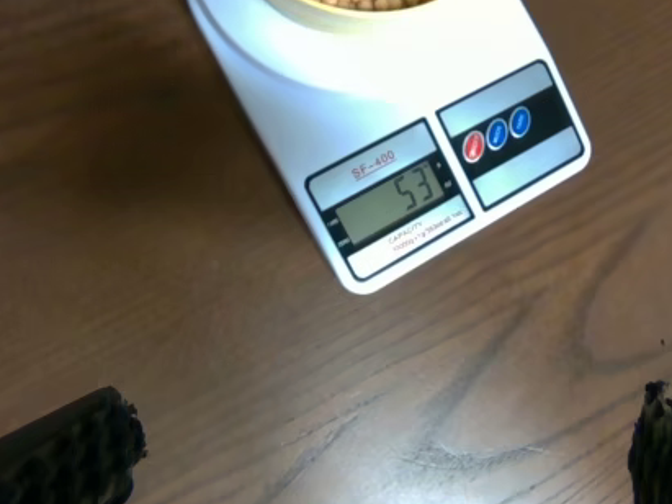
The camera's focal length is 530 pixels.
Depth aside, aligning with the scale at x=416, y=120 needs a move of 0.012 m right and 0.012 m up.
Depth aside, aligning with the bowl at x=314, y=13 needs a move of 0.028 m left and 0.061 m up.
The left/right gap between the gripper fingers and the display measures 0.009 m right.
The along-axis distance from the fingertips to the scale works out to 0.184 m.
